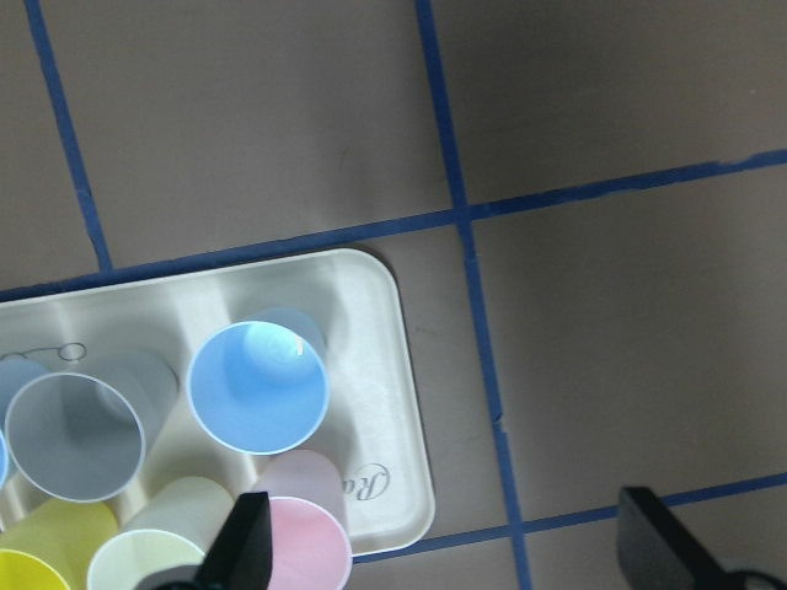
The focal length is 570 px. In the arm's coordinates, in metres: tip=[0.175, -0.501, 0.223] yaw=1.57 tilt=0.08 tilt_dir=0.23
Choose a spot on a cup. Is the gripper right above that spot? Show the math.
Cup: pixel (80, 429)
Going straight down, the gripper lands at: (409, 319)
Error right in the image ≈ -0.216 m
Error up in the image ≈ -0.066 m
Image right, in the arm's axes = (cos(yaw), sin(yaw)) = (cos(1.57), sin(1.57)) = (0.001, 1.000)
Image up, in the arm's axes = (-sin(yaw), cos(yaw)) = (-1.000, 0.001)
Move = error right · image right + error up · image up = -0.216 · (0.001, 1.000) + (-0.066) · (-1.000, 0.001) = (0.066, -0.216) m
New position = tip + move = (0.175, -0.501) + (0.066, -0.216) = (0.241, -0.717) m
Distance to move = √(0.066² + (-0.216)²) = 0.226 m
Lined up (within 0.02 m)? 0.226 ≥ 0.02, so no
